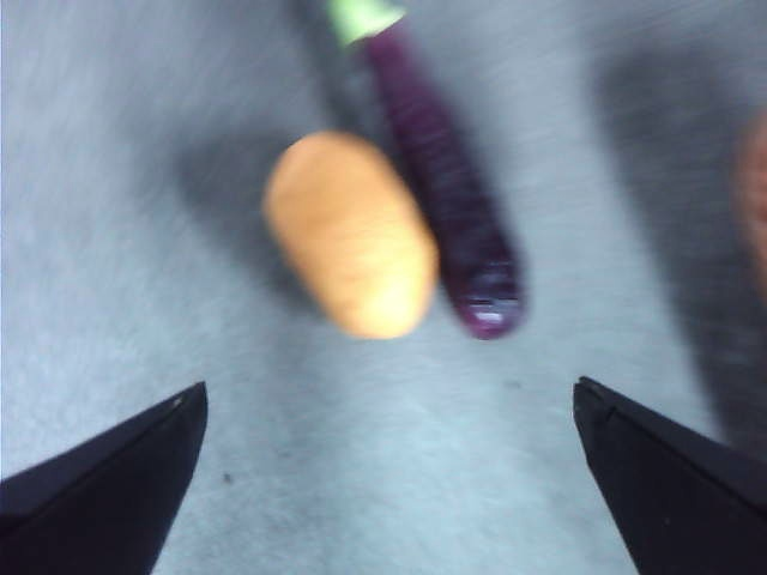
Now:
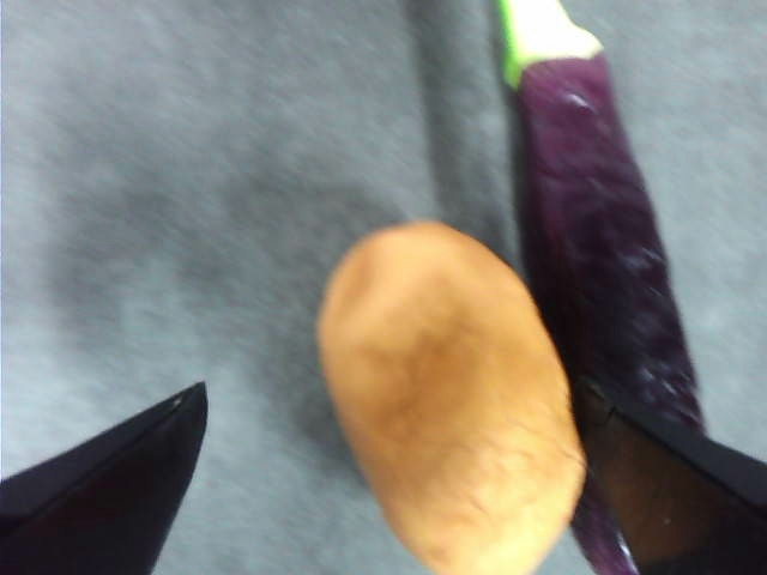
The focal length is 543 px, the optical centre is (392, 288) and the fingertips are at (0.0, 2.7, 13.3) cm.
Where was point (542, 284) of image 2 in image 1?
[401, 165]
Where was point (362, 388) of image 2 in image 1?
[292, 213]
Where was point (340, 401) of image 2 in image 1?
[282, 229]
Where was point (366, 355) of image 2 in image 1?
[290, 198]
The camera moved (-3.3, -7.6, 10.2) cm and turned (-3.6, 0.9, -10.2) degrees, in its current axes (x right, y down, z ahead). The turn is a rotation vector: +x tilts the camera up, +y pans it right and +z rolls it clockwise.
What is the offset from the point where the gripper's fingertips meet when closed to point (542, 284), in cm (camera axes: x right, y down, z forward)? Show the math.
Same point in image 1: (401, 165)
Lens distortion: small
Without the rotation = (401, 165) rotated by (3.6, -0.9, 10.2) degrees = (418, 132)
Shift in y = 132 - 284 = -152 px
Pixels from centre = 132 - 288 = -156 px
Depth = (focal length × move down - pixels from centre × move ahead) / shift = (543 × (-7.6) - (-156) × 10.2) / (-152) = (-4126.8 - (-1591.2)) / (-152) = -2535.6 / (-152) = 16.7 cm
Right of the camera = (x - centre x) × depth / focal length = (542 - 392) × 16.7 / 543 = 4.6 cm
Down from the camera = (y - centre y) × depth / focal length = (284 - 288) × 16.7 / 543 = -0.1 cm
From the fingertips = (right, down, depth) - fingertips = (4.6, -0.1, 16.7) - (0.0, 2.7, 13.3) = (4.6, -2.8, 3.4) cm
Between the fingers? no
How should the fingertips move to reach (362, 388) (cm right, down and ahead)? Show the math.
Same point in image 1: (292, 213)
Lens distortion: small
Without the rotation = (292, 213) rotated by (3.6, -0.9, 10.2) degrees = (300, 160)
Shift in y = 160 - 388 = -228 px
Pixels from centre = 160 - 288 = -128 px
Depth = (focal length × move down - pixels from centre × move ahead) / shift = (543 × (-7.6) - (-128) × 10.2) / (-228) = (-4126.8 - (-1305.6)) / (-228) = -2821.2 / (-228) = 12.4 cm
Right of the camera = (x - centre x) × depth / focal length = (362 - 392) × 12.4 / 543 = -0.7 cm
Down from the camera = (y - centre y) × depth / focal length = (388 - 288) × 12.4 / 543 = 2.3 cm
From the fingertips = (right, down, depth) - fingertips = (-0.7, 2.3, 12.4) - (0.0, 2.7, 13.3) = (-0.7, -0.4, -0.9) cm
Between the fingers? yes
